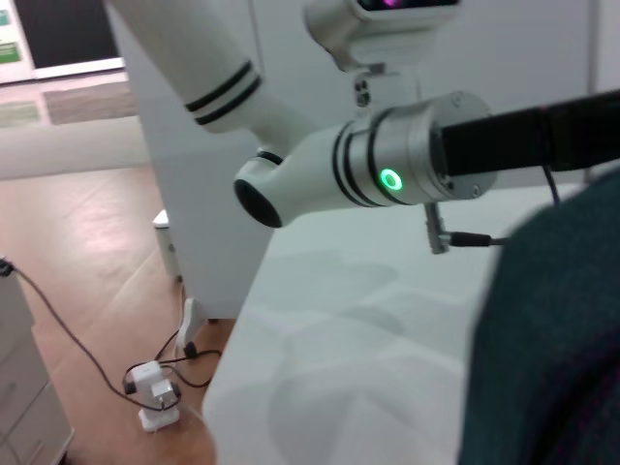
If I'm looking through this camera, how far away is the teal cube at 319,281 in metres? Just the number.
No teal cube in view
What's the camera's distance to pixel 479,41 in metres? Just the number.
1.22
i need the depth for the wooden floor at 87,261
Give it in metres. Just the number.
2.31
How far from pixel 62,256 is pixel 56,231 in metres? Just the number.
0.30
